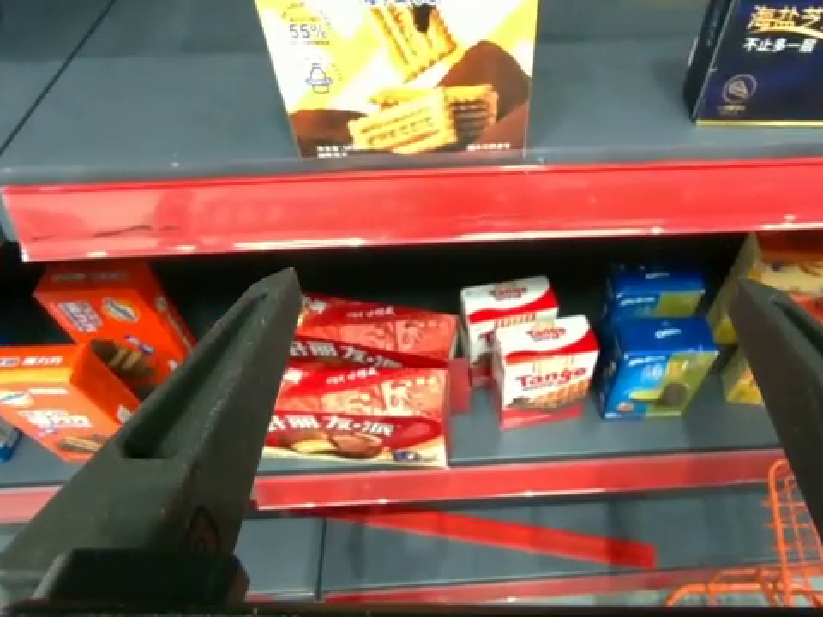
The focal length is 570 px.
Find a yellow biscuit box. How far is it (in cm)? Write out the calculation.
Location: (403, 71)
Edge pixels: (276, 78), (530, 78)
Apparent span = 530 − 276 = 254 px
True span ≈ 11.0 cm
Depth = focal length × true span / apparent span = 570 × 11.0 / 254 = 24.7 cm
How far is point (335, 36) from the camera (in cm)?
22.7
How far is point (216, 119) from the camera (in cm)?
30.6
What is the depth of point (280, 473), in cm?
59.5
